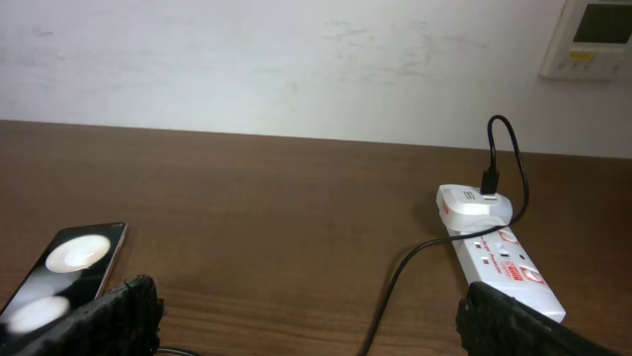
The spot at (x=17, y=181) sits 46 cm from the camera.
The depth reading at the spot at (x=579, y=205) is 45 cm.
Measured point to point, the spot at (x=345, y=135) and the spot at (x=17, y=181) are 52 cm apart.
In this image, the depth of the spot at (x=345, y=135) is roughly 62 cm.
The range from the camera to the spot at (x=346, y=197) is 45 cm.
